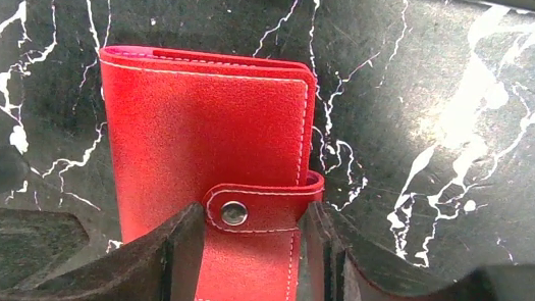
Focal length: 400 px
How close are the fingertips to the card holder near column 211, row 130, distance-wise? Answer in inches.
approximately 1.4 inches
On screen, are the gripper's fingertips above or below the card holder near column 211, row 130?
below
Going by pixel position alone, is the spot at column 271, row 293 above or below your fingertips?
below
